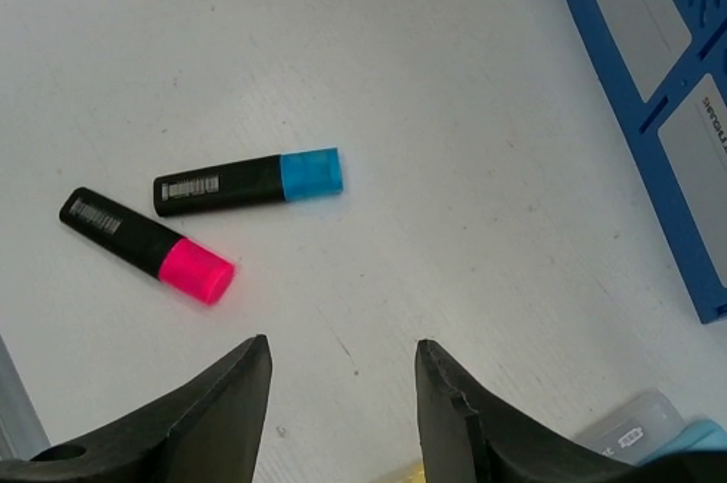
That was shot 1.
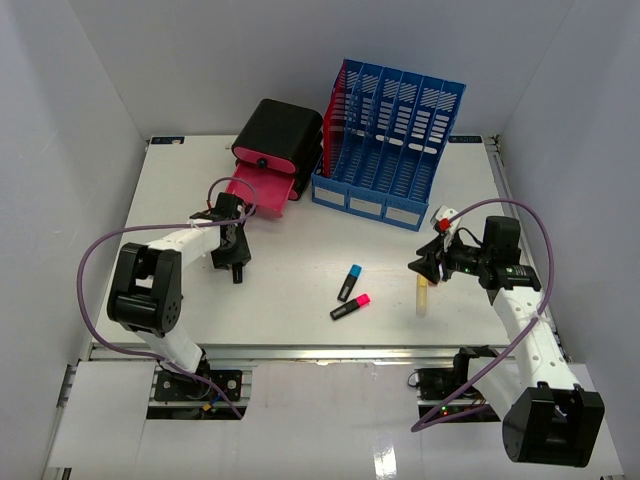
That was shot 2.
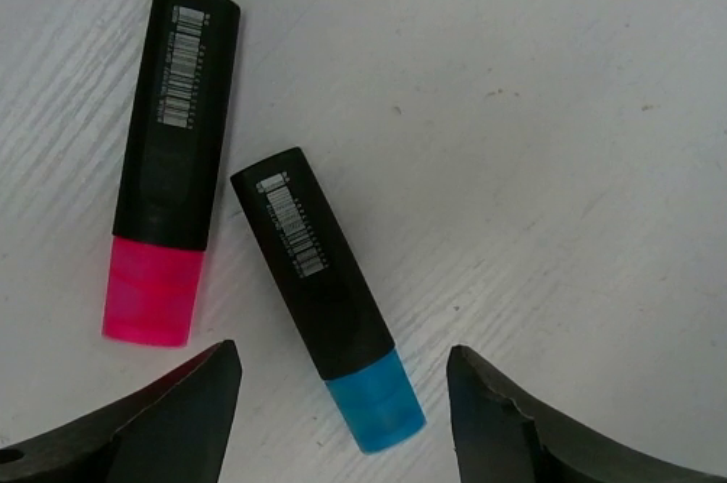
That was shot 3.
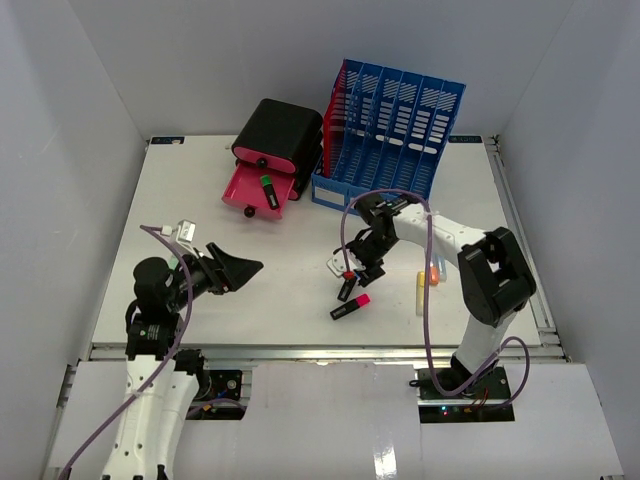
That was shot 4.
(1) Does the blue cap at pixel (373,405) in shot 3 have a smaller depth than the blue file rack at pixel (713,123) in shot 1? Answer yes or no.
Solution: yes
